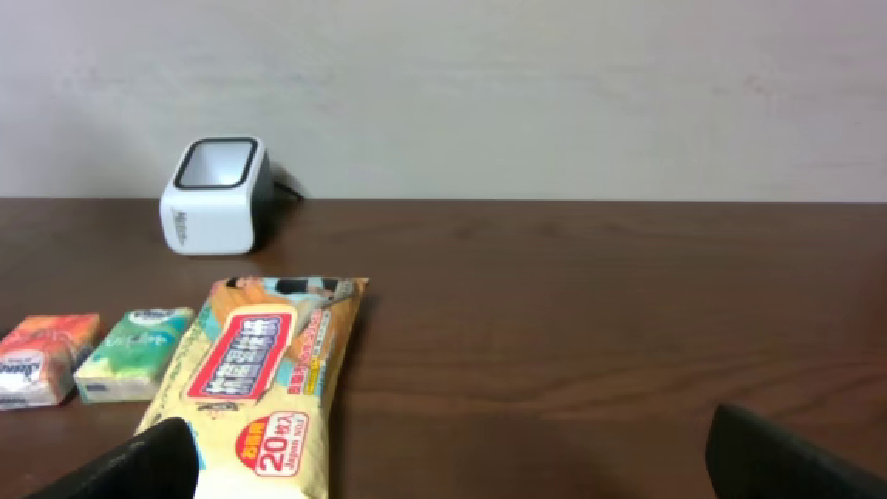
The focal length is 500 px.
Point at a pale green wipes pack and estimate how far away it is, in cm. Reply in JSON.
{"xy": [118, 376], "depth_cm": 31.3}
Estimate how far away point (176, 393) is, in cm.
27.9
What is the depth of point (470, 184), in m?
0.60
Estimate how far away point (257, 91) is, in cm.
55.8
